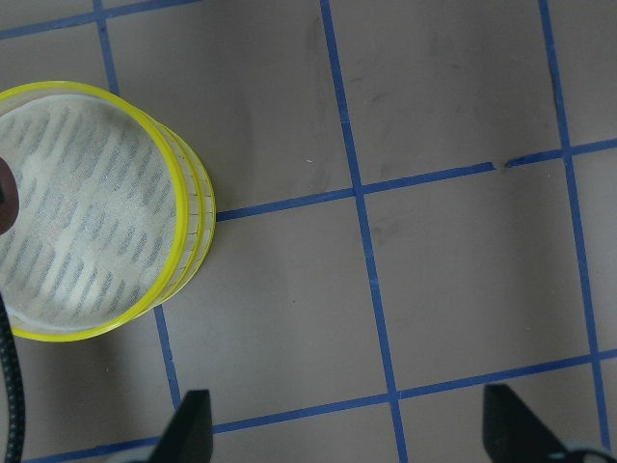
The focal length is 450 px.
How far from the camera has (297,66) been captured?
483 mm

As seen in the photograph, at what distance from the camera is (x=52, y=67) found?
47.9 cm

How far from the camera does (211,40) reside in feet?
1.573

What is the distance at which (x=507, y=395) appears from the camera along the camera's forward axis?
0.134 metres

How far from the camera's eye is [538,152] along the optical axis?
1.618ft

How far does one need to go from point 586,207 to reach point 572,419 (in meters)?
0.244

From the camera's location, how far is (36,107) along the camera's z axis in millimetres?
389

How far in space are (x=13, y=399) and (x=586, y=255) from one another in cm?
56.0

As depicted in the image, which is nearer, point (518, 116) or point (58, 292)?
point (58, 292)

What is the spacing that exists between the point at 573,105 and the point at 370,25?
0.240m

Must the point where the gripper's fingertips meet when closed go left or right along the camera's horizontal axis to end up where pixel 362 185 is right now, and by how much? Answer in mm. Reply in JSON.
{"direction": "right", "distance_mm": 42}

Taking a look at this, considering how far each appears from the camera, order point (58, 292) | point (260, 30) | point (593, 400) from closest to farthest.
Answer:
point (58, 292)
point (260, 30)
point (593, 400)

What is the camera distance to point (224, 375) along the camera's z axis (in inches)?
19.85

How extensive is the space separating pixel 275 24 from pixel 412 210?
0.251 metres

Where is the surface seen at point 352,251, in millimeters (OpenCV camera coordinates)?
(42, 25, 497)

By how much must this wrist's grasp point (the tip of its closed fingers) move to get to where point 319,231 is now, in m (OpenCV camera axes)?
(-0.005, -0.056, 0.336)

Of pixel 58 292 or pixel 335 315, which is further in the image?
pixel 335 315

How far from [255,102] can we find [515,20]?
29.6cm

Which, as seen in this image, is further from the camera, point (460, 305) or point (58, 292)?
point (460, 305)

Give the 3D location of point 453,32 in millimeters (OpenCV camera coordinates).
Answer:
(151, -213, 483)

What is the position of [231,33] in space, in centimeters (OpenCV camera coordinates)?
(-8.9, -21.0, 47.9)

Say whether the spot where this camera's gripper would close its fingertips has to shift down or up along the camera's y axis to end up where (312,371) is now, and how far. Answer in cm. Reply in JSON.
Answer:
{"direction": "down", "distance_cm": 10.2}

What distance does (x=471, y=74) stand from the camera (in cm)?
48.6

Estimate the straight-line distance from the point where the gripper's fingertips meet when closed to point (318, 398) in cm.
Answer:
37.3

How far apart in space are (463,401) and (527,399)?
0.246 ft

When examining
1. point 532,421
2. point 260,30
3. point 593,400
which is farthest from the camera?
point 593,400

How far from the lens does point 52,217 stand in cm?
40.3
